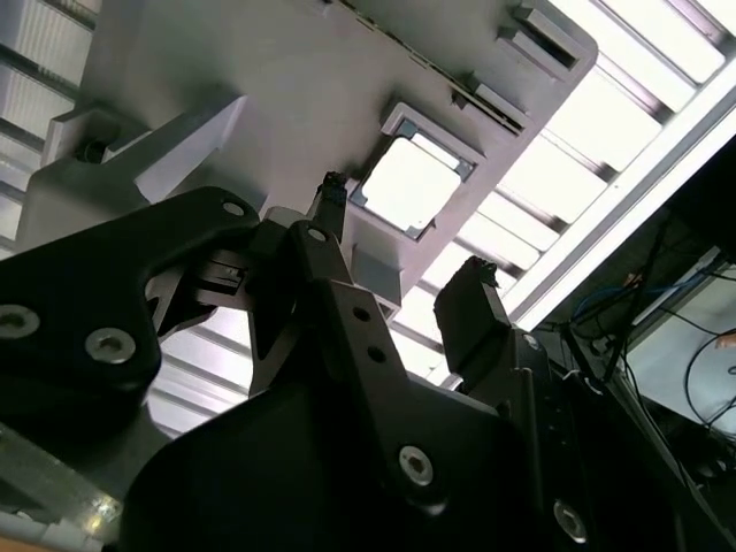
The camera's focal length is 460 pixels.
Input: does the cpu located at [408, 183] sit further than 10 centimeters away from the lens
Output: yes
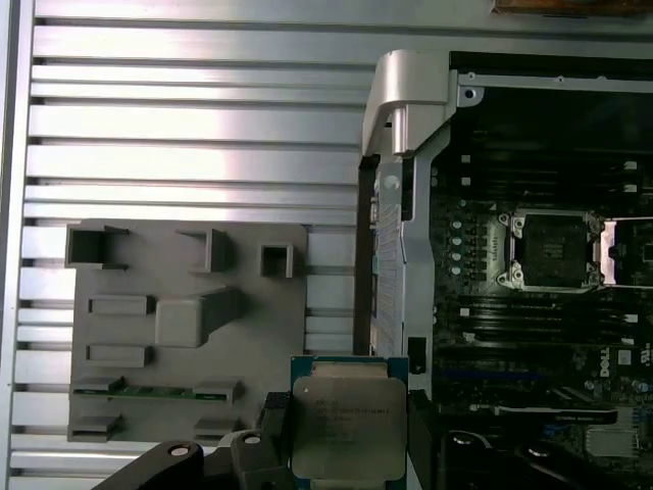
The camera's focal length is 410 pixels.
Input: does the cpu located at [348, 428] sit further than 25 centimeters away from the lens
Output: no
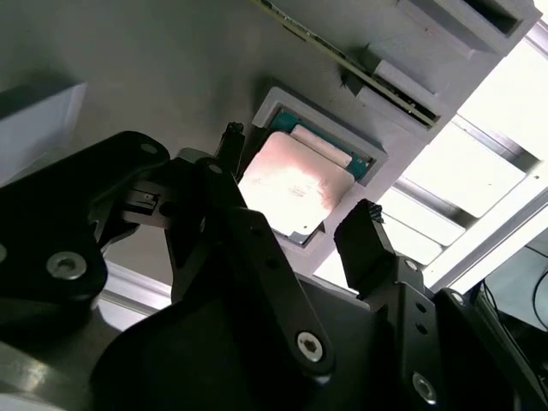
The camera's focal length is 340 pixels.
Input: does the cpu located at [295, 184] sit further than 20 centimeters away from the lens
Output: no
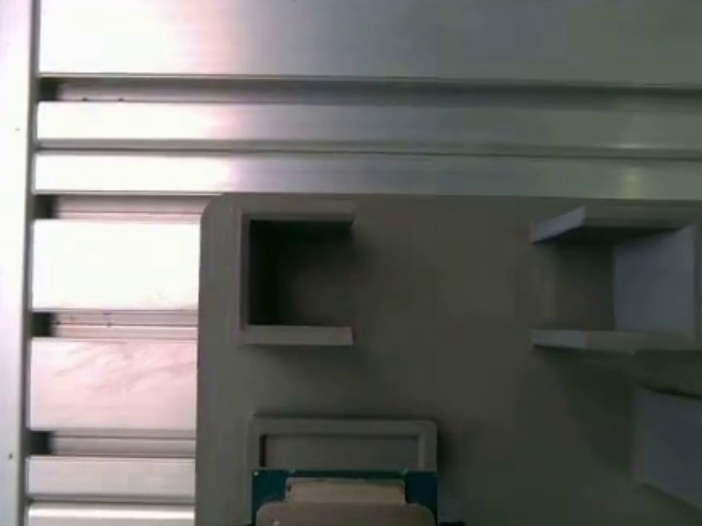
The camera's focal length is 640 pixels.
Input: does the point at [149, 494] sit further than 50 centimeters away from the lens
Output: no
